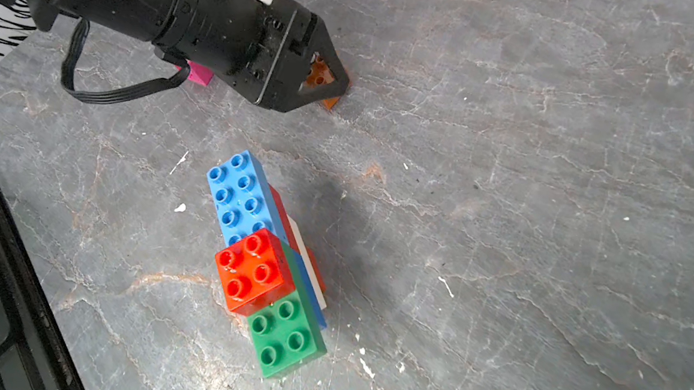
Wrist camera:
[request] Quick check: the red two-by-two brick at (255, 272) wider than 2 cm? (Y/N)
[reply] Y.
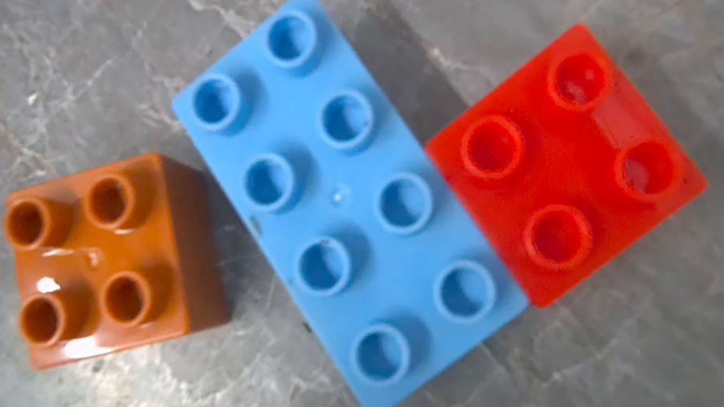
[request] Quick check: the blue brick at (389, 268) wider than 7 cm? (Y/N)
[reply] N.
